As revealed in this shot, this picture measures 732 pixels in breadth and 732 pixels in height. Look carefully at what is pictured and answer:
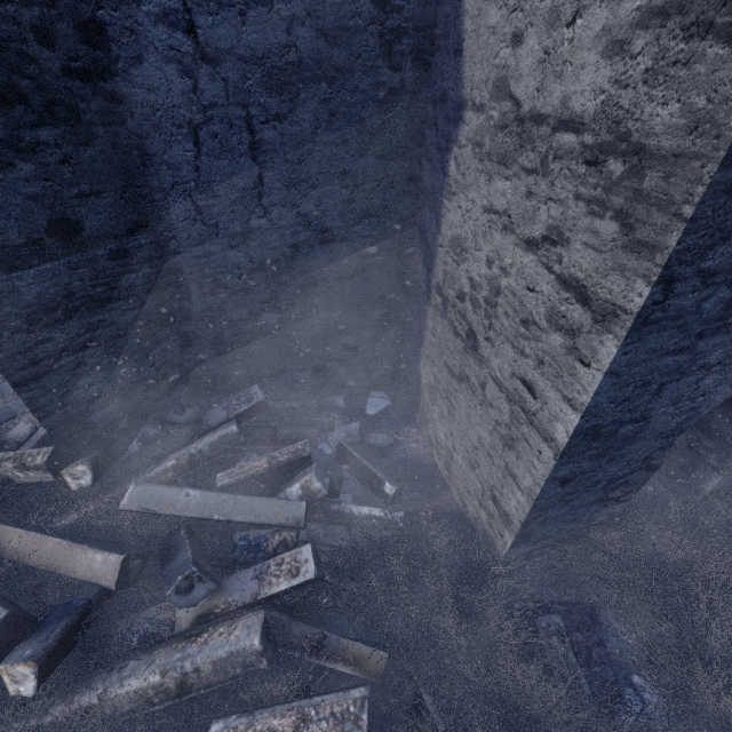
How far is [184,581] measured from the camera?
7.63 feet

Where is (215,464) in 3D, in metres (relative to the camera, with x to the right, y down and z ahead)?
(-1.44, 0.95, 3.50)

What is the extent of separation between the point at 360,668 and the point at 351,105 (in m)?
4.18

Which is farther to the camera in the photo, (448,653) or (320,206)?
(320,206)

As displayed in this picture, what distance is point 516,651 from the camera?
242 centimetres

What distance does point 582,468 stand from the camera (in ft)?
7.97

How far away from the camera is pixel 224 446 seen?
11.6 ft

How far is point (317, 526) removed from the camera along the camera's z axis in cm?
332

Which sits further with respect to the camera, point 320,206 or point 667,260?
point 320,206

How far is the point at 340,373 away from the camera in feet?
15.1

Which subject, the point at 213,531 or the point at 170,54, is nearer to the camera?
the point at 170,54

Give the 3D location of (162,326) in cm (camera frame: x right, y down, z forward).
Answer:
(-195, -38, 352)

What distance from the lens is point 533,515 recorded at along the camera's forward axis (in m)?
2.68

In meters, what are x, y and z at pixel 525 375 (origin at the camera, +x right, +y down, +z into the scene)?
(1.06, 0.06, 2.42)

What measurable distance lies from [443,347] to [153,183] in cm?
282

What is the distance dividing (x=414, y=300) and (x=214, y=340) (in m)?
2.20

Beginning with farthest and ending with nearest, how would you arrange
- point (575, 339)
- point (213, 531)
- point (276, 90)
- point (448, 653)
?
point (213, 531) → point (276, 90) → point (448, 653) → point (575, 339)

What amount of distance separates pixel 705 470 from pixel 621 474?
1674mm

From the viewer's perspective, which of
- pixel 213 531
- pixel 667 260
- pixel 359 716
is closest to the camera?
pixel 667 260

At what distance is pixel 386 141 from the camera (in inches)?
126

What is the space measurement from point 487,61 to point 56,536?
178 inches

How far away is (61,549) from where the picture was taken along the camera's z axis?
2.70 meters

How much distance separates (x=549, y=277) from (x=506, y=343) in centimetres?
60
